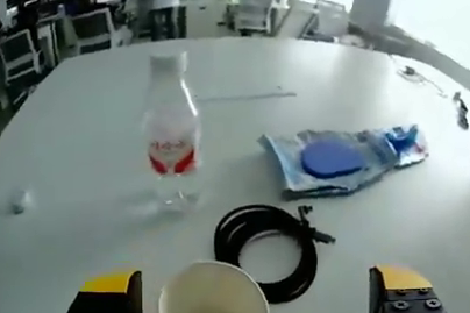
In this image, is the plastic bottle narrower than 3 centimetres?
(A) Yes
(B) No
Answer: B
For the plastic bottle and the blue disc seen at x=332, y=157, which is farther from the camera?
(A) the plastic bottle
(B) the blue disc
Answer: B
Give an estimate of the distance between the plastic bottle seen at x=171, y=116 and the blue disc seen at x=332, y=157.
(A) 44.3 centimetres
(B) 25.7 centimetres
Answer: B
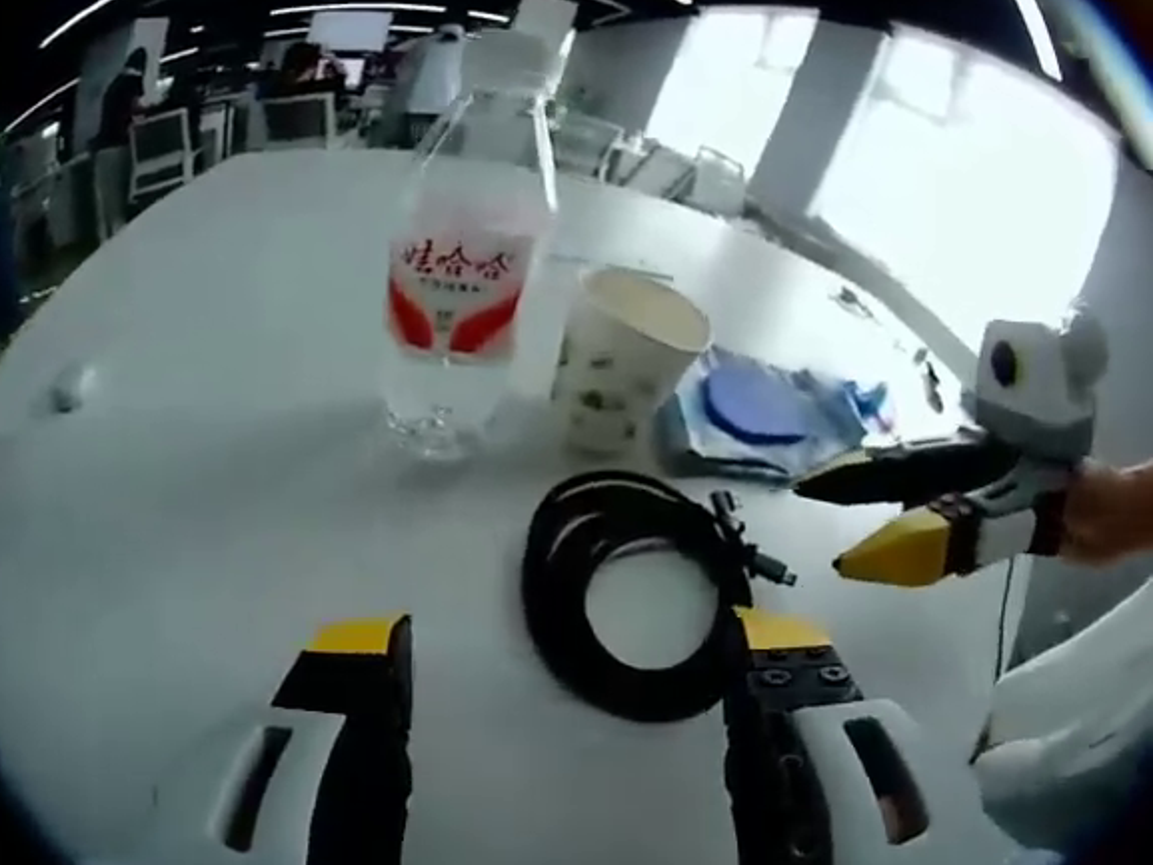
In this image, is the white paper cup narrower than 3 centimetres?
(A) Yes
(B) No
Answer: B
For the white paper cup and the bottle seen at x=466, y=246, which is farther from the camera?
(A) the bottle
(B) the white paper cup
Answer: B
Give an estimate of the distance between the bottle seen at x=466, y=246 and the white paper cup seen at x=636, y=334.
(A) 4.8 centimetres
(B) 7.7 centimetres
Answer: B
